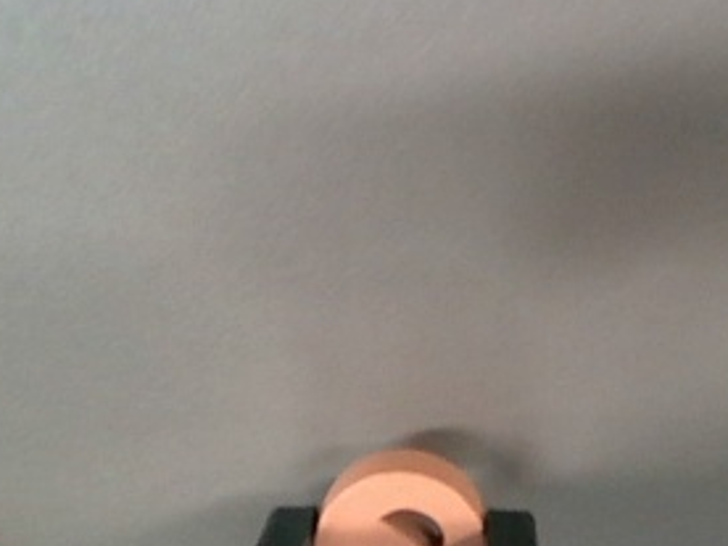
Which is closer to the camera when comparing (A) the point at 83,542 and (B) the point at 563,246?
(B) the point at 563,246

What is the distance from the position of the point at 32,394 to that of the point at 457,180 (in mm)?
81

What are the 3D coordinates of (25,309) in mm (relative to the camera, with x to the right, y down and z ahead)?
(-56, 6, 176)

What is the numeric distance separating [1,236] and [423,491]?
81 millimetres

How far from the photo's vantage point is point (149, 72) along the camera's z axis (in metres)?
0.161

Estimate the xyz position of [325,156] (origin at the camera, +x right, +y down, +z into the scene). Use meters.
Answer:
(-0.006, -0.018, 0.161)

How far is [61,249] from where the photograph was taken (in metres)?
0.172

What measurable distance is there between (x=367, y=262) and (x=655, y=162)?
4.8 centimetres

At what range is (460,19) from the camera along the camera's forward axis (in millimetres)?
151

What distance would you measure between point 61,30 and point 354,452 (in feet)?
0.270

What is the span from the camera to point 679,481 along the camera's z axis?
0.167 meters

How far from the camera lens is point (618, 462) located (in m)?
0.168

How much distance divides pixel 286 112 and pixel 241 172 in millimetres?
12

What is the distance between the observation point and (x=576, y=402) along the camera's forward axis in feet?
0.544

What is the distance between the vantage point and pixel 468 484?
15.4 cm

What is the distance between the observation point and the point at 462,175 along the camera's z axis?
0.158 m

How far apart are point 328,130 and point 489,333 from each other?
0.041 m

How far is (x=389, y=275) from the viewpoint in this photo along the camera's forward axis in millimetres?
165

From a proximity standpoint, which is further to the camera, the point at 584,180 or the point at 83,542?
the point at 83,542

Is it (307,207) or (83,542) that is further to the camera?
(83,542)

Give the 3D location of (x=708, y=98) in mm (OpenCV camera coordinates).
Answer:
(52, -26, 149)
